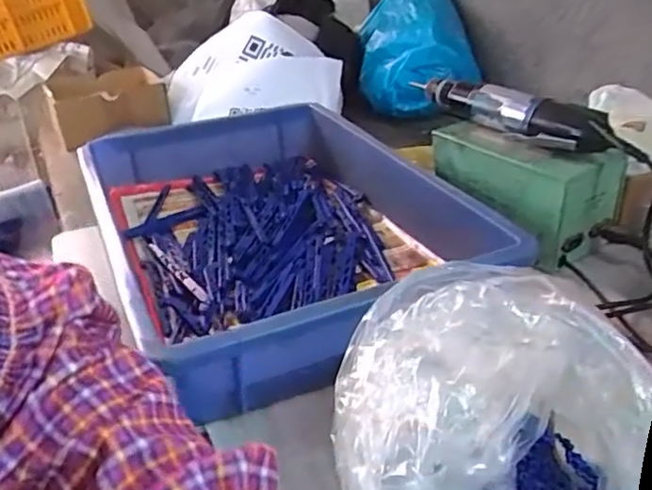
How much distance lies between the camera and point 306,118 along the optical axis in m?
0.784

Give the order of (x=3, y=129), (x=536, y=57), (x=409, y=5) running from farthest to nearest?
(x=3, y=129)
(x=409, y=5)
(x=536, y=57)

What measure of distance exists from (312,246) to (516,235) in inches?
8.00

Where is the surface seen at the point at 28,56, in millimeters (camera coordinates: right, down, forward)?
(-586, -372, 1258)

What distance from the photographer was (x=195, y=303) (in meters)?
0.528

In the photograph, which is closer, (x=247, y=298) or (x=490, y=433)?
(x=490, y=433)

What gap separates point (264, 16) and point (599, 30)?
1.534 feet

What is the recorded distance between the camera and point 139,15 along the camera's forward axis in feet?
5.822

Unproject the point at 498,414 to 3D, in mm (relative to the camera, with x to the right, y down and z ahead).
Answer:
(96, 94, 355)

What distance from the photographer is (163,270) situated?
0.571 m

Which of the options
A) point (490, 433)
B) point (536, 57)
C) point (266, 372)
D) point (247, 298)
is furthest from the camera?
point (536, 57)

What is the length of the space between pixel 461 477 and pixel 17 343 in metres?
0.231

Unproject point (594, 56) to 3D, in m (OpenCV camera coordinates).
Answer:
(0.341, -0.239, 0.810)

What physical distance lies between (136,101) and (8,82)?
427 mm

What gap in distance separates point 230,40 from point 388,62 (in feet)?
0.788

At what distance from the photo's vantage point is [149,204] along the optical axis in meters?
0.729

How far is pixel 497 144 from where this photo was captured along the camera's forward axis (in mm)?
609

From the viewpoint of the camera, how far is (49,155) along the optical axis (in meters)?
0.922

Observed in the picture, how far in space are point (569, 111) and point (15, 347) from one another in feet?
1.595

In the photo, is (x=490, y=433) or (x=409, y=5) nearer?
(x=490, y=433)

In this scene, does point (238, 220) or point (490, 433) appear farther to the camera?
point (238, 220)

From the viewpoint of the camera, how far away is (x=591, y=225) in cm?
58.3

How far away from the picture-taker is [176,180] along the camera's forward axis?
2.503ft
